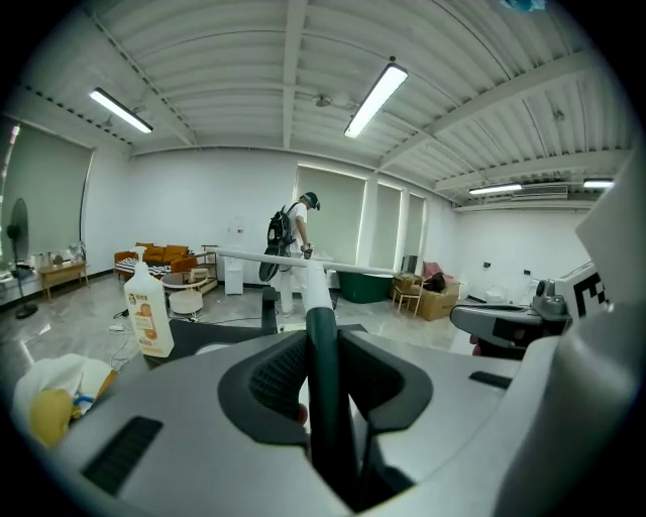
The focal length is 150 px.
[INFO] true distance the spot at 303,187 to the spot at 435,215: 4.09m.
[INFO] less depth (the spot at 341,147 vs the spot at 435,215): The spot at 341,147.
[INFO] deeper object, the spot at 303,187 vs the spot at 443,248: The spot at 443,248.
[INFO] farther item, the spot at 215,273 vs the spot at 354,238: The spot at 354,238.
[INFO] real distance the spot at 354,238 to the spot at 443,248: 3.31m.
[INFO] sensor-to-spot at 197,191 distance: 2.56m.
